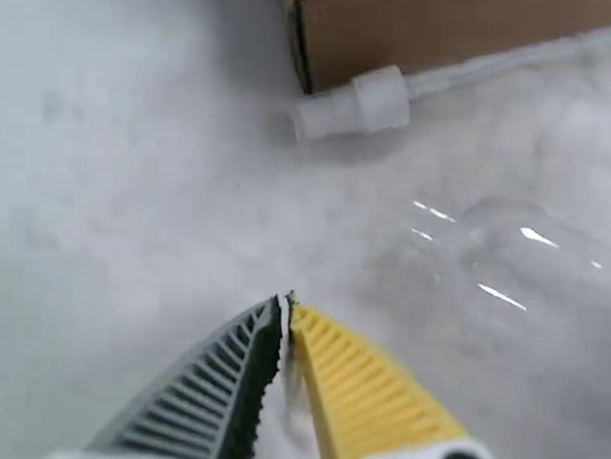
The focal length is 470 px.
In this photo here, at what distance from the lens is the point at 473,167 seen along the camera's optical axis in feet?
0.553

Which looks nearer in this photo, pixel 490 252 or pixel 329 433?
pixel 329 433

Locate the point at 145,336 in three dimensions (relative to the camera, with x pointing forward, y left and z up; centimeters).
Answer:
(16.6, 5.5, -3.7)

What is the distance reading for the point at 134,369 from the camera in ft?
0.534

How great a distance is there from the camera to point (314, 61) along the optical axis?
154mm

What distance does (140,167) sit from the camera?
7.35 inches

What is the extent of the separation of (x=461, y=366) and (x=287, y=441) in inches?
2.33

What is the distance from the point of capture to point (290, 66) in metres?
0.191

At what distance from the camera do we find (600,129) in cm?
16.9

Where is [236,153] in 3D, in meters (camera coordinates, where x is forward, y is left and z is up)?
(0.183, 0.027, 0.030)

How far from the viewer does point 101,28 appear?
21.2 cm

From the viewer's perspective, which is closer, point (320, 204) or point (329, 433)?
point (329, 433)

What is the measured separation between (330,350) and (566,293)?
0.092m

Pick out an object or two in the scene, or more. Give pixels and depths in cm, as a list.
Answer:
- box wall (445, 19): 15.6 cm

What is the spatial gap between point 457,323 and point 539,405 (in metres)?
0.034

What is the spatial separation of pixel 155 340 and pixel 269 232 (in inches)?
2.14

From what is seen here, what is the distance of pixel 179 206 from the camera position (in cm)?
17.9
